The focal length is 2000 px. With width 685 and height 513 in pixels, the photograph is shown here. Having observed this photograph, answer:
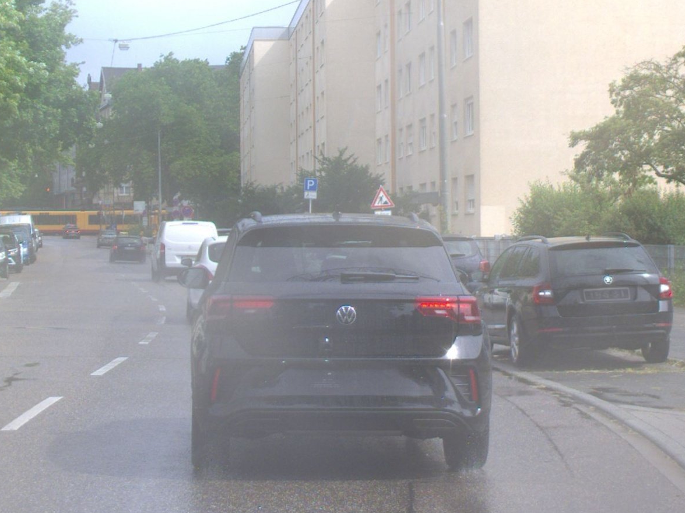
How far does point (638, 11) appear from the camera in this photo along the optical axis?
6912 cm

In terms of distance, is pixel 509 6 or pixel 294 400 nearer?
pixel 294 400

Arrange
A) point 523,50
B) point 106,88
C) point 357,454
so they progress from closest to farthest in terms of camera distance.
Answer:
point 357,454 < point 523,50 < point 106,88

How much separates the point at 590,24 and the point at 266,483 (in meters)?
59.4

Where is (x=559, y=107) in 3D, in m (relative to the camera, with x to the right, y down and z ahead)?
(7.47, -5.11, 69.04)

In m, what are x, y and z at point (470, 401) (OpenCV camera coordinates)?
(0.70, 0.80, 11.06)

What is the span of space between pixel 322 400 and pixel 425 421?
0.58m

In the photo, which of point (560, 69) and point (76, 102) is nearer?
point (560, 69)

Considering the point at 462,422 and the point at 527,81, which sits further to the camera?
the point at 527,81

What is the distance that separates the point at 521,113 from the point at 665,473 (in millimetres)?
57659

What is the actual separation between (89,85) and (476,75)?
14765mm

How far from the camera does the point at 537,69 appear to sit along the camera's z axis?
6896 cm

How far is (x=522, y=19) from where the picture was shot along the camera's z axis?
68879 millimetres

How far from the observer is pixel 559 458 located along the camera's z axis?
12929 millimetres

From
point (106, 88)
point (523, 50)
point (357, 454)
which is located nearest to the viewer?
point (357, 454)

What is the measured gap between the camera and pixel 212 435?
36.0ft

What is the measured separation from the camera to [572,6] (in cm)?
6899

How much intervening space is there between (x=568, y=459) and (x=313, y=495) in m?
1.43

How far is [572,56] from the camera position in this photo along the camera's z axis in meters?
69.0

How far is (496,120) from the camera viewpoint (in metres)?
69.1

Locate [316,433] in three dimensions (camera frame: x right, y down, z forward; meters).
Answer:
(-0.14, 0.96, 10.94)

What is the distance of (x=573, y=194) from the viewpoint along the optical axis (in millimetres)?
55971

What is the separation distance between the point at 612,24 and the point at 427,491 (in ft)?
195
